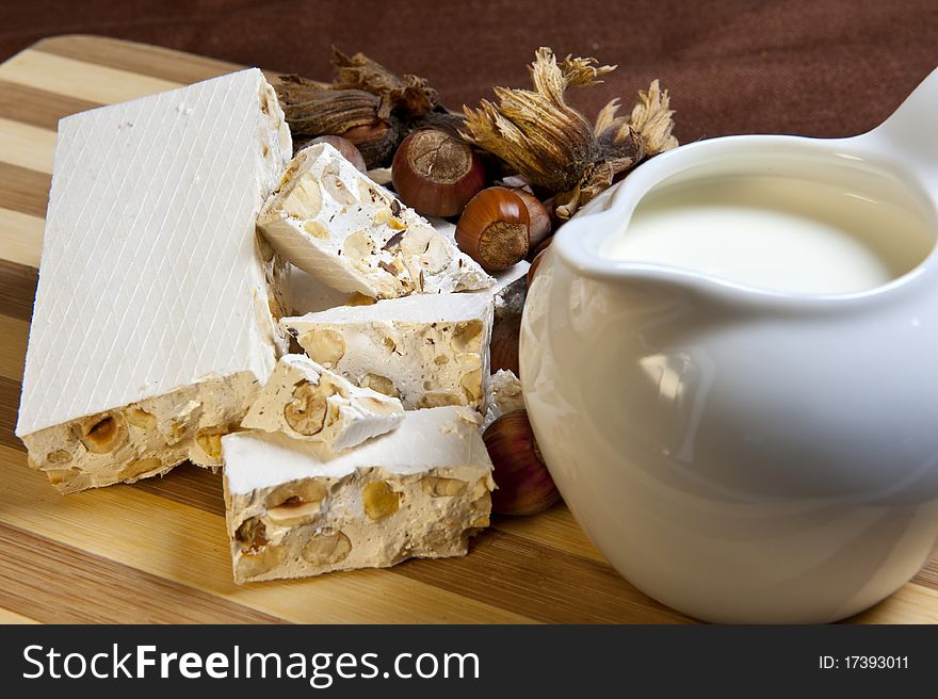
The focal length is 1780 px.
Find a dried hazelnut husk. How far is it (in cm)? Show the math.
Pixel: (568, 132)
Edges: (466, 124), (675, 141)
Size in the image = √((675 - 466)² + (141 - 124)²) = 210 px
True size ≈ 4.8 cm
Depth = focal length · true size / size in the image = 1780 · 4.8 / 210 = 40.7 cm
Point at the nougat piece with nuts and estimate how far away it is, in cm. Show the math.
Pixel: (356, 497)
Edges: (226, 520), (490, 475)
Size in the image = √((490 - 226)² + (520 - 475)²) = 268 px
True size ≈ 5.1 cm
Depth = focal length · true size / size in the image = 1780 · 5.1 / 268 = 33.9 cm
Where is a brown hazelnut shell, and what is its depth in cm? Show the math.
Pixel: (518, 467)
Edges: (504, 415), (530, 514)
Size in the image = √((530 - 504)² + (514 - 415)²) = 102 px
True size ≈ 2.0 cm
Depth = focal length · true size / size in the image = 1780 · 2.0 / 102 = 34.9 cm
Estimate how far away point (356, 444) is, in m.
0.34
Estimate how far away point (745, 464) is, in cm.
29.4
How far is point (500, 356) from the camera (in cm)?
38.6
